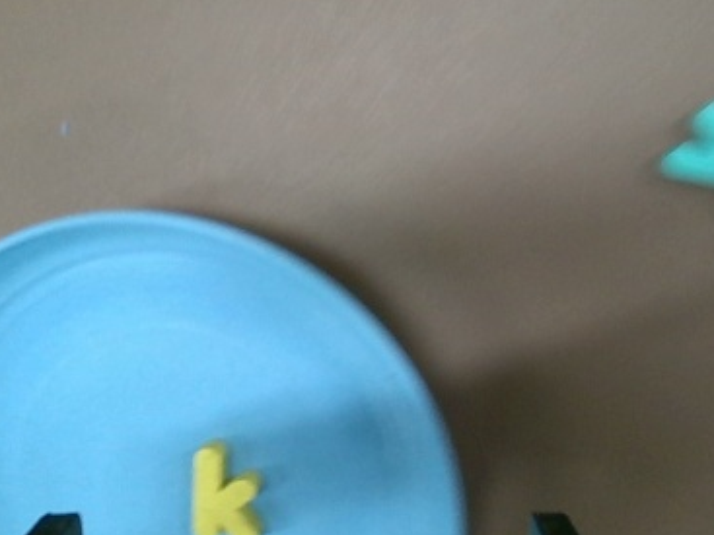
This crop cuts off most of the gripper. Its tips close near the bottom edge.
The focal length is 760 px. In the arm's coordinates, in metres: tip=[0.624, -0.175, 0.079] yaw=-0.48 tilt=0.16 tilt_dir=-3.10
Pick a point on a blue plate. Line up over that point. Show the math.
Blue plate: pixel (59, 380)
Where the gripper would land: (354, 404)
Gap right in the picture ≈ -0.102 m
Gap up in the picture ≈ 0.002 m
Picture right, in the arm's axes = (cos(yaw), sin(yaw)) = (cos(-0.48), sin(-0.48)) = (0.887, -0.462)
Picture up, in the arm's axes = (-sin(yaw), cos(yaw)) = (0.462, 0.887)
Move = gap right · picture right + gap up · picture up = -0.102 · (0.887, -0.462) + 0.002 · (0.462, 0.887) = (-0.090, 0.049) m
Target = tip + move = (0.624, -0.175) + (-0.090, 0.049) = (0.534, -0.126) m
Distance to move = √((-0.090)² + 0.049²) = 0.102 m
Lined up to begin with (within 0.02 m)? 0.102 ≥ 0.02, so no
